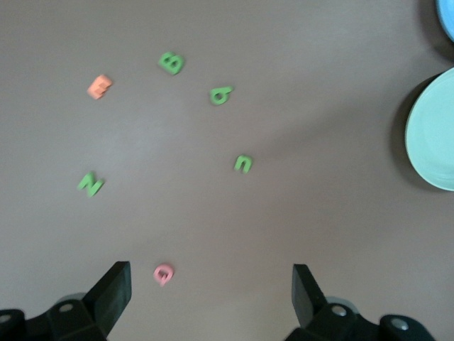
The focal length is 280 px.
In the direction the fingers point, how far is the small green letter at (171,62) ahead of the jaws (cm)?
26.7cm.

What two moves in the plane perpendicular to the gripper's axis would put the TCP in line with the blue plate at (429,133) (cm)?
Right by 33.2cm; up by 10.2cm.

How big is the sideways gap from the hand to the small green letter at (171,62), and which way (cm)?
Left by 7.7cm.

